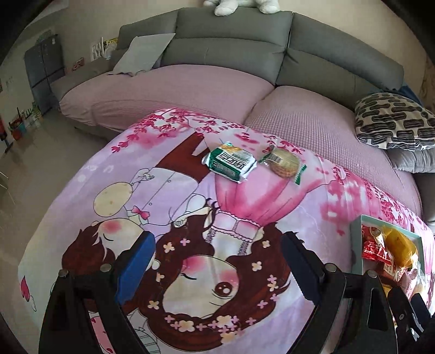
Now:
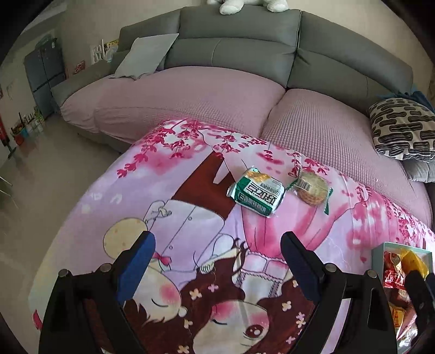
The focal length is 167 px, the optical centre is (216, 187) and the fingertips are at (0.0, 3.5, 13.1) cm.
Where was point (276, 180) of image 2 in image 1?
[246, 152]
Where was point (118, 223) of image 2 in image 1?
[108, 187]
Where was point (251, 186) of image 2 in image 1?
[223, 155]
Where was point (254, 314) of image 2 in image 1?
[223, 271]
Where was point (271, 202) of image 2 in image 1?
[240, 167]
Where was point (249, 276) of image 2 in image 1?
[219, 233]
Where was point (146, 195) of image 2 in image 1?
[134, 165]
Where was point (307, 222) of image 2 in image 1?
[278, 191]
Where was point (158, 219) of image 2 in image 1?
[142, 182]
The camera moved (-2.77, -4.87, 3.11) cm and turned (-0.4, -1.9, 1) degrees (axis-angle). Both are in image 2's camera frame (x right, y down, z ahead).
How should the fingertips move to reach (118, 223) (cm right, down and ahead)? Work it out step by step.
In image 1: (108, 187)
Lens distortion: too large to triangulate
Depth by eye ≈ 19.8 cm
Right of the camera ≈ -13.6 cm
Down from the camera ≈ 5.0 cm
Offset = (right, down, depth) - fingertips = (-13.6, 5.0, 19.8) - (0.0, 3.5, 13.1) = (-13.6, 1.5, 6.7) cm
Between the fingers? no
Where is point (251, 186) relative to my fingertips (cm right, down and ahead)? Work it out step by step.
In image 1: (223, 155)
Lens distortion: small
Corrected for the turn = (223, 155) rotated by (0.4, 1.9, -1) degrees = (228, 154)
Disparity in y = 154 - 186 = -32 px
Pixels from centre = 154 - 187 = -33 px
Depth = (focal length · move down - pixels from centre · move ahead) / disparity = (167 · (-4.87) - (-33) · 3.11) / (-32) = (-813.29 - (-102.63)) / (-32) = -710.66 / (-32) = 22.2 cm
Right of the camera = (x - centre x) · depth / focal length = (251 - 216) · 22.2 / 167 = 4.7 cm
Down from the camera = (y - centre y) · depth / focal length = (186 - 187) · 22.2 / 167 = -0.1 cm
Offset = (right, down, depth) - fingertips = (4.7, -0.1, 22.2) - (0.0, 3.5, 13.1) = (4.7, -3.6, 9.1) cm
Between the fingers? no
